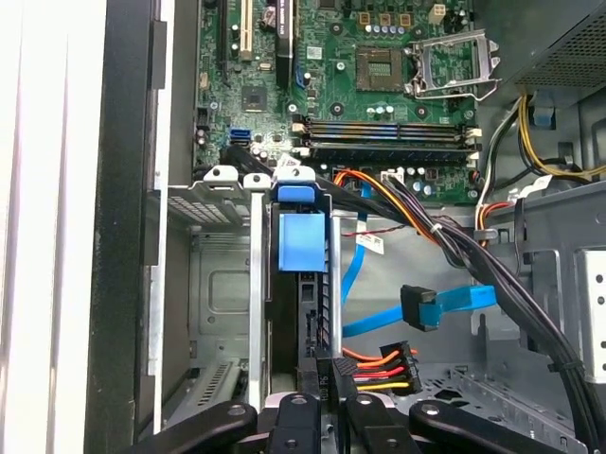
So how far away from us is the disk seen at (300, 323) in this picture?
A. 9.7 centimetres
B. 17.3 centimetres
B

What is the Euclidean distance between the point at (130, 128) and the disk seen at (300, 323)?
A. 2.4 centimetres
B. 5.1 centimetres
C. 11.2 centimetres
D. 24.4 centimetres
C

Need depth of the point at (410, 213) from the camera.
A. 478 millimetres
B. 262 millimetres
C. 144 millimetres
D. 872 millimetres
B

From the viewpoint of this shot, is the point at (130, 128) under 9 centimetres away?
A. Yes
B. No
B

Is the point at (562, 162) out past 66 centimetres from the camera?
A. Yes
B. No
B

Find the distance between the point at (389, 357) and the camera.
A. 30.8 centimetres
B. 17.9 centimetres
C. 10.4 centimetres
B

